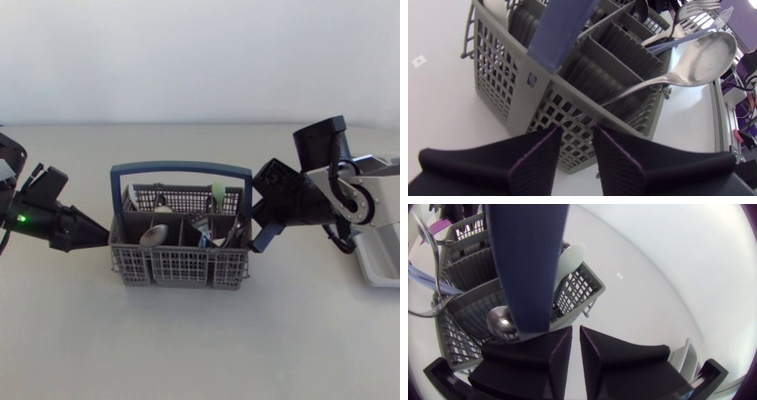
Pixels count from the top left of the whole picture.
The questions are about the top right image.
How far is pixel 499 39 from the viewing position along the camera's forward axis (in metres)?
0.111

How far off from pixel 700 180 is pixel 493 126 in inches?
7.36

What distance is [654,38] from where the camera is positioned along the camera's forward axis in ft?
0.665

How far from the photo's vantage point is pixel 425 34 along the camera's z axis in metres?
0.189

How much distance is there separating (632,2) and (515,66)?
7.05 inches

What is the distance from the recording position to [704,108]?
1.336 feet

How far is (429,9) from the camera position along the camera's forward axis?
209 mm

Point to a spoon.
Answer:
(702, 61)

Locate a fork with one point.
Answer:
(695,6)

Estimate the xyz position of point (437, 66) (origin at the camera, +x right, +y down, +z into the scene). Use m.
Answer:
(-0.178, -0.034, 0.180)

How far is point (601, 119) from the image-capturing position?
0.356ft

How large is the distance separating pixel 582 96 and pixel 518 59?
4.6 centimetres

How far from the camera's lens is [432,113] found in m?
0.153

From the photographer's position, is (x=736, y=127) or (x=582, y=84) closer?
(x=582, y=84)

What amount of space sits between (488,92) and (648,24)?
0.237 metres

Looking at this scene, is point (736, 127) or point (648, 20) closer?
point (648, 20)

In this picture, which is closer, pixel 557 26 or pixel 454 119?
pixel 557 26

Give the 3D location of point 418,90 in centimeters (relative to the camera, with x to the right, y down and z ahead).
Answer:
(-18.6, -0.3, 15.4)

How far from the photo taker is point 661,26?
0.251m
